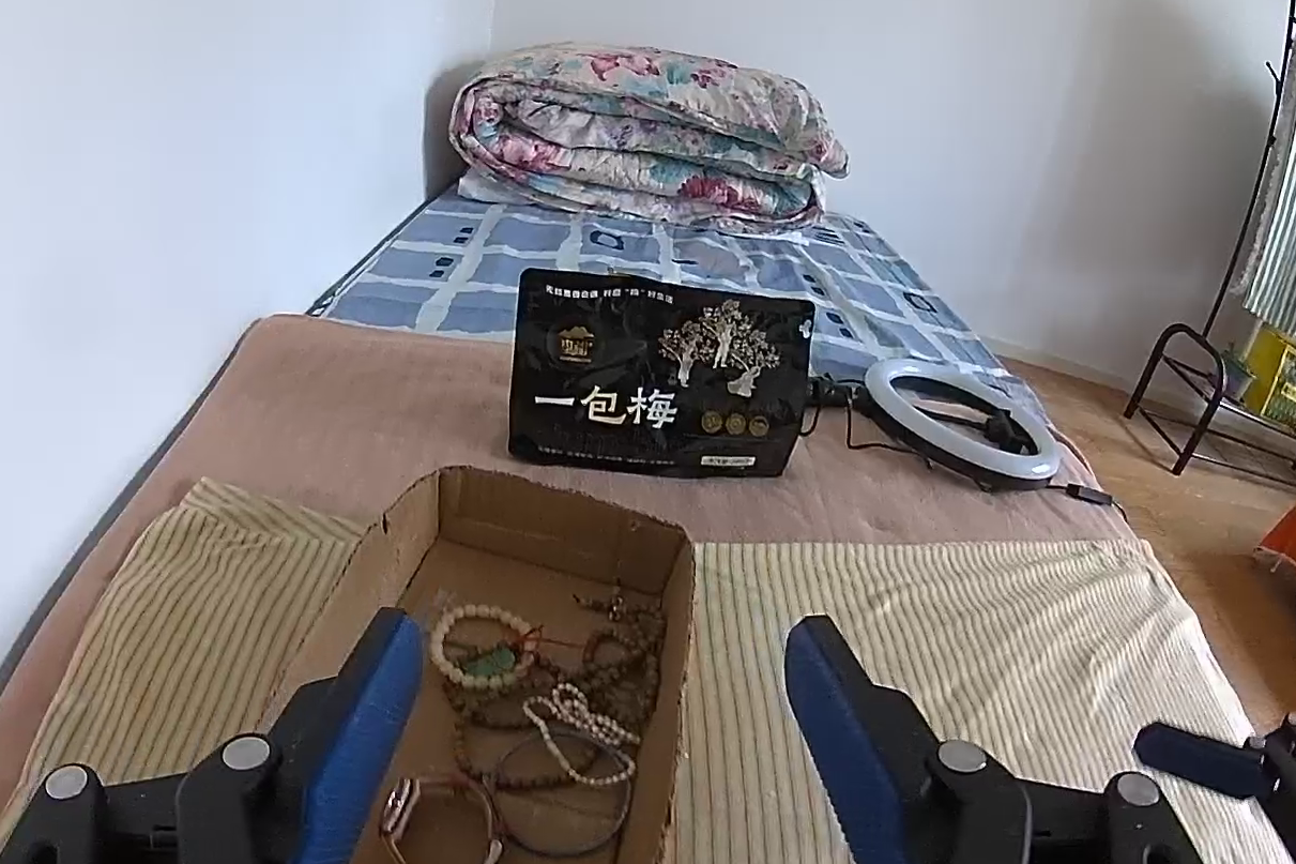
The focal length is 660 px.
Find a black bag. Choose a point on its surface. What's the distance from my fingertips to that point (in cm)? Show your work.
Where the fingertips would meet: at (596, 625), depth ≈ 13.1 cm
Black bag: at (658, 388), depth ≈ 51.6 cm
Ahead = object depth - fingertip depth = 51.6 - 13.1 = 38.5 cm
Right of the fingertips ≈ 4.8 cm
Down from the fingertips ≈ -8.6 cm
Distance = √(ahead² + right² + down²) = √(38.5² + 4.8² + (-8.6)²) = 39.7 cm
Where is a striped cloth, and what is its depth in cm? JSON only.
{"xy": [916, 634], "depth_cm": 41.9}
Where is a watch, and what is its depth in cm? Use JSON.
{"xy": [441, 831], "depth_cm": 26.8}
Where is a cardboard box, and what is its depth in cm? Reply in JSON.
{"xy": [658, 828], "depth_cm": 24.5}
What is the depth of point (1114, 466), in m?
1.375
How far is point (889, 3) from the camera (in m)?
1.275
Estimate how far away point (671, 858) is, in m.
0.281
